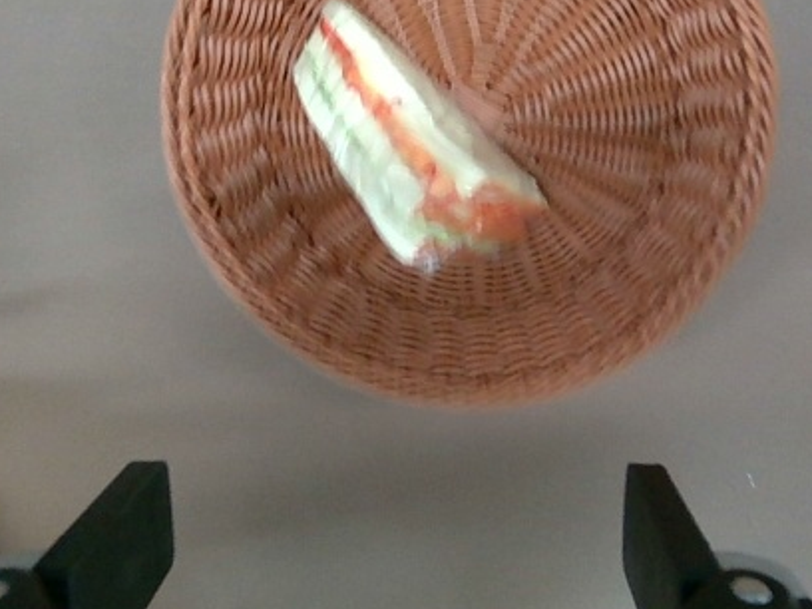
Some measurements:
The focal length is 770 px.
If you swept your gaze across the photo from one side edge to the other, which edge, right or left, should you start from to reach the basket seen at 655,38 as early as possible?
Right.

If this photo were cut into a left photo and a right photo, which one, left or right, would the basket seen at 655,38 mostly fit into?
Right.

